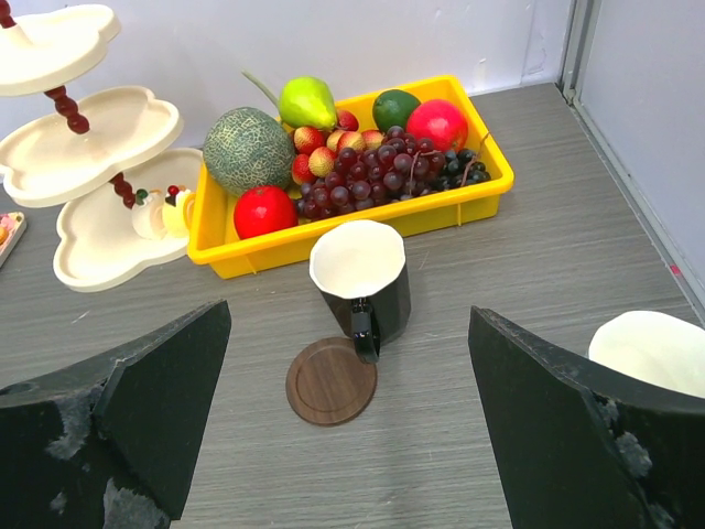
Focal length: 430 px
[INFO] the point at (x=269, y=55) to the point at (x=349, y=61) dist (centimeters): 12.3
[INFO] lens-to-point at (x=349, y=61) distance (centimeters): 66.3
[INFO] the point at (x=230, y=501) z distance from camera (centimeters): 36.8
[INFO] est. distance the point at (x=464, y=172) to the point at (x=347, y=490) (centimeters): 35.6
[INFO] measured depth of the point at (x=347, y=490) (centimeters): 35.7
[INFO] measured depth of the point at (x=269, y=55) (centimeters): 65.3
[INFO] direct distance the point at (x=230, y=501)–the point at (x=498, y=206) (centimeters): 40.5
